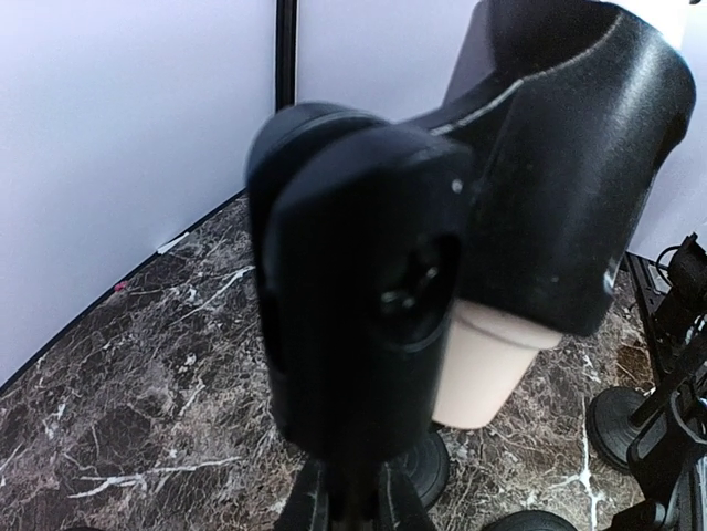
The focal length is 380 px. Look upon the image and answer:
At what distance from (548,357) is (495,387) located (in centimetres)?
40.9

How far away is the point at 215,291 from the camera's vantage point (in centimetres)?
46.0

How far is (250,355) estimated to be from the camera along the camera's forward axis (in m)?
0.386

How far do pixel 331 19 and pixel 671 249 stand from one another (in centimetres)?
78.3

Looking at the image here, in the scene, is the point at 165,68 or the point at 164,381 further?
the point at 165,68

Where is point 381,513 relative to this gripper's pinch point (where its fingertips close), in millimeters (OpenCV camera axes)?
(5, -3, -26)

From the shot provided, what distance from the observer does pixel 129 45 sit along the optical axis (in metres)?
0.370

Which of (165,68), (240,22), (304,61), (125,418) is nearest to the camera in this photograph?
(125,418)

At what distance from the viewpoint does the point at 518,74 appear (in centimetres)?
4.4

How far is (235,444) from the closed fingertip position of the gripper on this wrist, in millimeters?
256

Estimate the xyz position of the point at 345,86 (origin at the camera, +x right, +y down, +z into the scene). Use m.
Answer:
(0.002, -0.346, 0.676)

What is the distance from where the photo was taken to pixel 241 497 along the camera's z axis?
265 millimetres

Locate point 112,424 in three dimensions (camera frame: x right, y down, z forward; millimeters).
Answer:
(-226, 153, 299)

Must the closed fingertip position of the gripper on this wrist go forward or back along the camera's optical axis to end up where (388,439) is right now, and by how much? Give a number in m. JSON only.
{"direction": "back", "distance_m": 0.038}

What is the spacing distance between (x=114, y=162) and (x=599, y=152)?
0.517 meters

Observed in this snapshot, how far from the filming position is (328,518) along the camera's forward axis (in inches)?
2.88

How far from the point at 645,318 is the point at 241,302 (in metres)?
0.589

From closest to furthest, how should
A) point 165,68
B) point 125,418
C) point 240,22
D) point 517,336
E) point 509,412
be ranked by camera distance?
point 517,336, point 125,418, point 509,412, point 165,68, point 240,22

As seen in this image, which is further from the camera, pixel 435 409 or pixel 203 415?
pixel 203 415

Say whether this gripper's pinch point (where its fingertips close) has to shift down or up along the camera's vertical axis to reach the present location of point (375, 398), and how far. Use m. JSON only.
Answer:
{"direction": "up", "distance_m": 0.036}

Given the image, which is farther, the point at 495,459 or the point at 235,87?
the point at 235,87

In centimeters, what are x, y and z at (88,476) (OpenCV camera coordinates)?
(-23.1, 18.9, 25.2)

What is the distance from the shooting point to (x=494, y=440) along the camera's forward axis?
0.317 metres

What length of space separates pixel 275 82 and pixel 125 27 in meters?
0.374

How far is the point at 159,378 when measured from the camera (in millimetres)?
349

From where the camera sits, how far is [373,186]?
0.039 metres

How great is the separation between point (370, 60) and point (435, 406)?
0.694 metres
